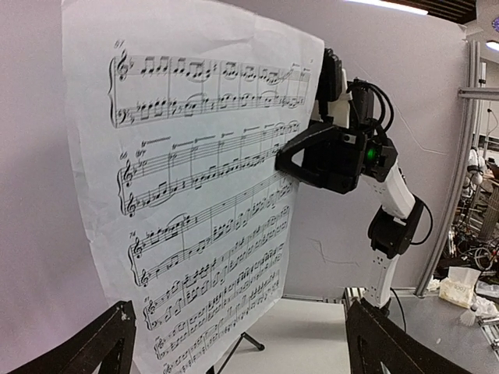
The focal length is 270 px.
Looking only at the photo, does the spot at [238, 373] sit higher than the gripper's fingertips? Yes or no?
no
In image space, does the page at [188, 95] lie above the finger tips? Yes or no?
yes
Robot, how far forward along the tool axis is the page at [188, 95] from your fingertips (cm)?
7.4 cm
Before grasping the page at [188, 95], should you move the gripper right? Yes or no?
no
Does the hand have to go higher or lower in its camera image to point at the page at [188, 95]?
up
